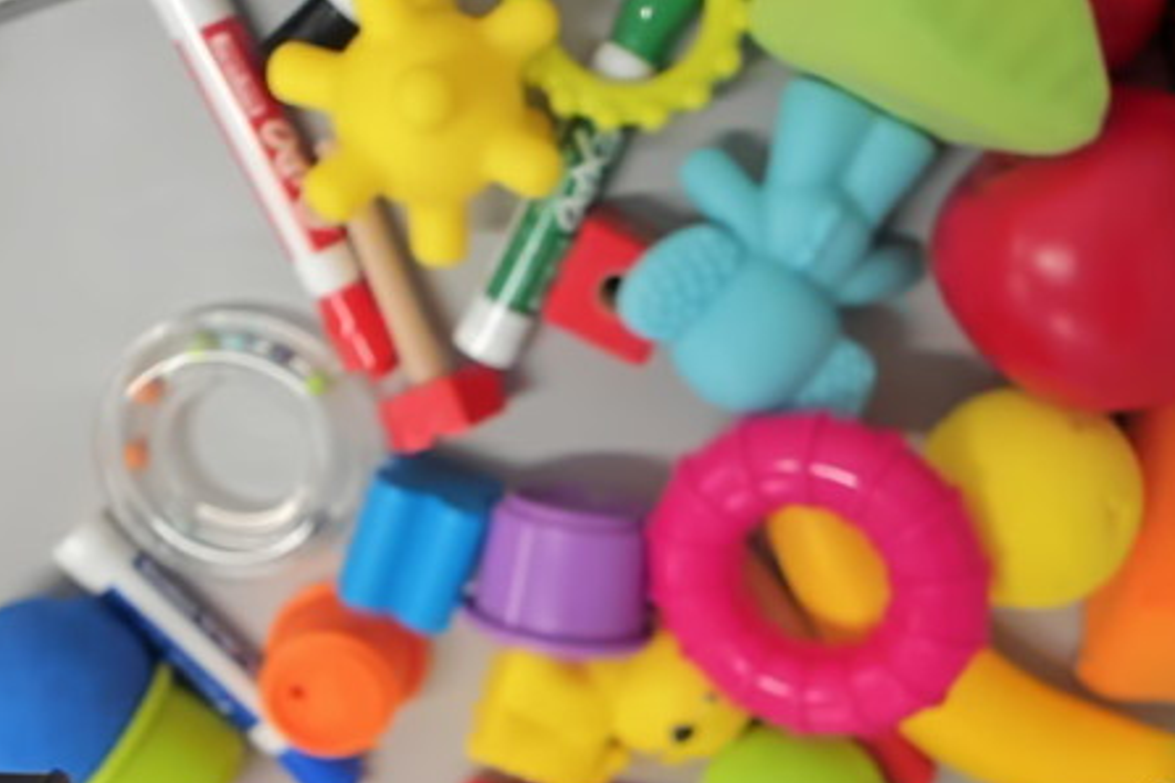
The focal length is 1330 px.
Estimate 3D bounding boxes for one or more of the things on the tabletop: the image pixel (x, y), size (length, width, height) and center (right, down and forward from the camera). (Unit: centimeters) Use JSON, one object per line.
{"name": "purple toy cup", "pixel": [563, 574], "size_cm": [5.0, 4.0, 5.0], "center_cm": [-0.5, 4.6, 39.0]}

